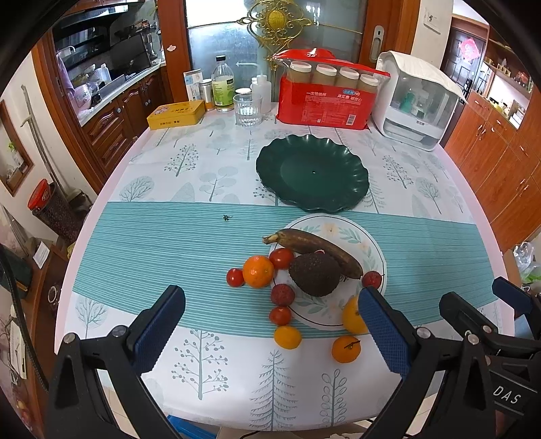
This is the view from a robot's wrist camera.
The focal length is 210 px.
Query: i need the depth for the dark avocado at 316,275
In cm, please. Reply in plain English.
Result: Around 26.1 cm.
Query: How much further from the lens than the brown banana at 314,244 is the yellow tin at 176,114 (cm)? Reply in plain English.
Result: 22.6 cm more distance.
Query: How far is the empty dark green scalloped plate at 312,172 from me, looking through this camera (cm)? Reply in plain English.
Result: Roughly 43.1 cm from the viewpoint.
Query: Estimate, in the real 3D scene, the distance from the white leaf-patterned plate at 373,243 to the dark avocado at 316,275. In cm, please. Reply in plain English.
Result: I'd say 15.8 cm.
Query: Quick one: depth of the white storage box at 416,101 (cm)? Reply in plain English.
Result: It's about 42.9 cm away.
